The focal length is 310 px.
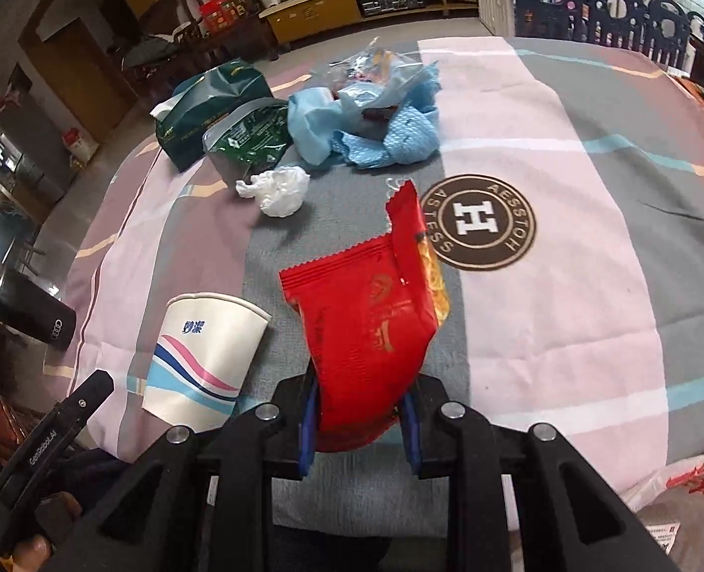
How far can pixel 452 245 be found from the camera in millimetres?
184

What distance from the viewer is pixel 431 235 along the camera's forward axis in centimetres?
19.1

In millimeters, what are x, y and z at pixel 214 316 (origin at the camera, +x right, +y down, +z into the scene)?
(-82, 18, 169)

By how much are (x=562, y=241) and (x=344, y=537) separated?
0.22 m

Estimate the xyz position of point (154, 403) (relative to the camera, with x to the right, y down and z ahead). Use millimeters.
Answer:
(-124, 74, 153)

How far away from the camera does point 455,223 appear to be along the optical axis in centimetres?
19.1

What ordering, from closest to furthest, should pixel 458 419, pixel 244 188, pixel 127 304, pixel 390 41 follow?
pixel 458 419
pixel 244 188
pixel 127 304
pixel 390 41

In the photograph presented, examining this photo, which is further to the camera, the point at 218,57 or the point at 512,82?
the point at 218,57

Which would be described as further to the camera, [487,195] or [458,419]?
[487,195]

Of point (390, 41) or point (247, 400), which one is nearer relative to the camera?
point (247, 400)

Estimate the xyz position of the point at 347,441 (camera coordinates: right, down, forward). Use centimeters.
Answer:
(-0.2, 5.7, 10.2)

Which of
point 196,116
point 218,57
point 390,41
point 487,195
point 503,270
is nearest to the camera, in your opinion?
point 503,270

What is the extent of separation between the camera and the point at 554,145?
193 millimetres

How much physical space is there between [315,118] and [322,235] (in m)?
0.10

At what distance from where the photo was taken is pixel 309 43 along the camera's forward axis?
1697mm

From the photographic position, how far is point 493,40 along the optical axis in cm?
29.5

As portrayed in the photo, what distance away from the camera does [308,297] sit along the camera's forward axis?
114 mm

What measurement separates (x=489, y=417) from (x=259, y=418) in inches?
4.60

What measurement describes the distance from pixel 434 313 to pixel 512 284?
0.10m

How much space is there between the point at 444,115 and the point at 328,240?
0.16 metres

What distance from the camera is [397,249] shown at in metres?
0.10

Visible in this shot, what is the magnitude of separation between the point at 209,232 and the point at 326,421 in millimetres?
228

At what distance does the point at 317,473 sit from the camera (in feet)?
0.48
